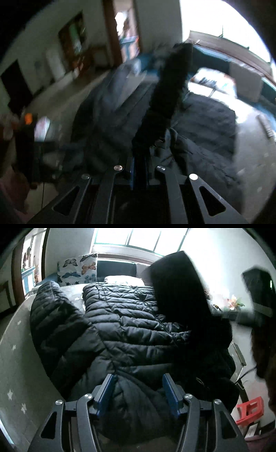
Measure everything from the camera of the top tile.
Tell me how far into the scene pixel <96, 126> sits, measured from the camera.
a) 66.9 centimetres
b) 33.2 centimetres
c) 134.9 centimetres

b)

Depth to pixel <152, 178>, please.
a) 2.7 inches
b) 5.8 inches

a)

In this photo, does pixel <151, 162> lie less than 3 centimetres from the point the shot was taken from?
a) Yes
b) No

b)

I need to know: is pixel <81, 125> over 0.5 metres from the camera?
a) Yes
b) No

b)

